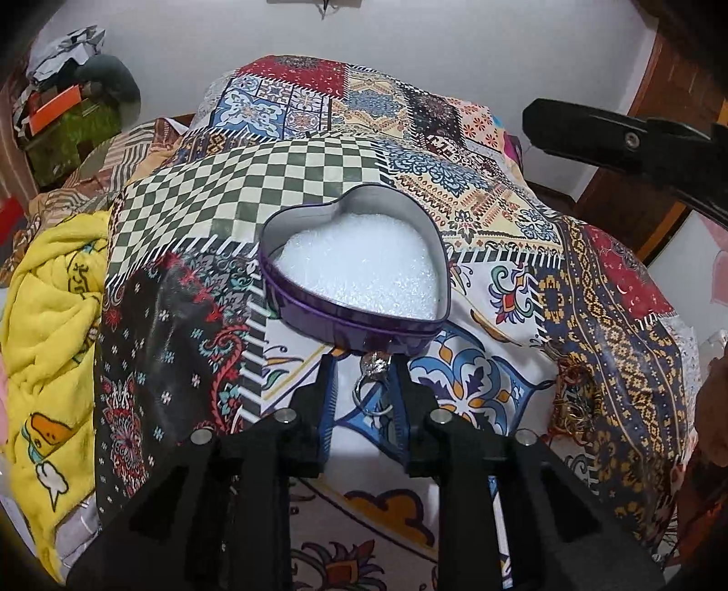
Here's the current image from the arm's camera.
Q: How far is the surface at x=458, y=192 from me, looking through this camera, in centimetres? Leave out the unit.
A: 21.4
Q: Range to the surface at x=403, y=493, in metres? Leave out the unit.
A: 0.093
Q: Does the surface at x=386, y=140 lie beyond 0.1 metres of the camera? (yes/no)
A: yes
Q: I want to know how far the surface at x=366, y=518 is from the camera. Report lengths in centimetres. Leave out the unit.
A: 8.4
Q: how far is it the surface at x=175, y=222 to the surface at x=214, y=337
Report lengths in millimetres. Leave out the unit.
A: 98
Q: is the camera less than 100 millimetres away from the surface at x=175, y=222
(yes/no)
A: no
